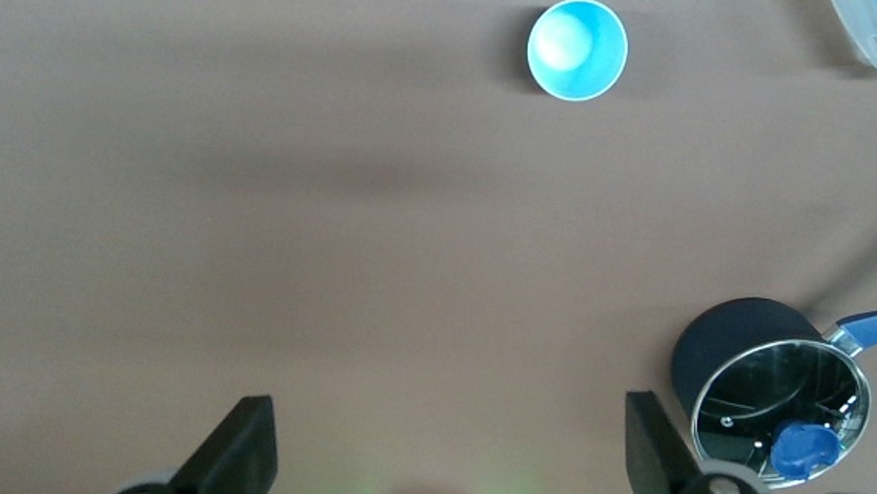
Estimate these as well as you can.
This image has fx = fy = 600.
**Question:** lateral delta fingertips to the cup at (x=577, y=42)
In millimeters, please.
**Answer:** 89 millimeters to the right

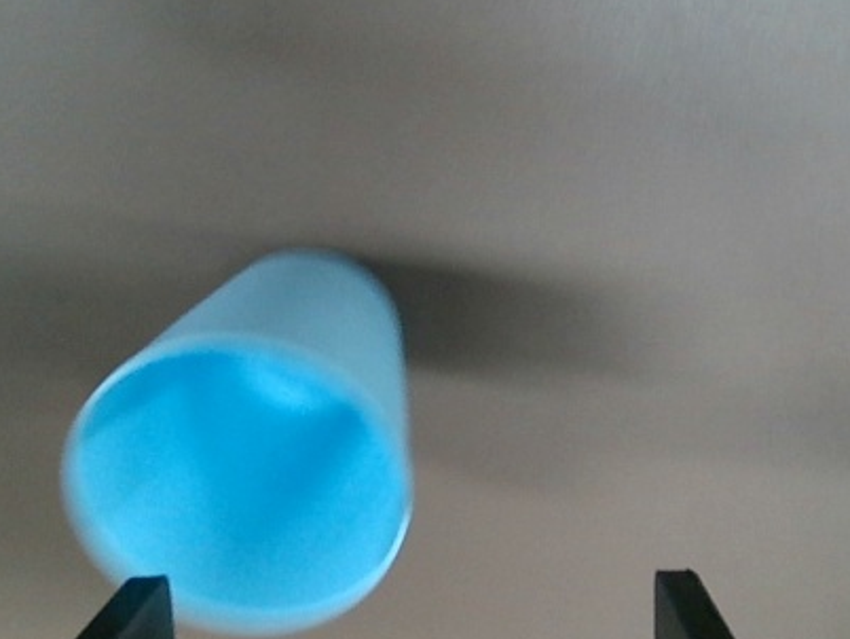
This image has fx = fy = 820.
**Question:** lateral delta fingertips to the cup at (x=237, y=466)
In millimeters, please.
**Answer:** 57 millimeters to the left

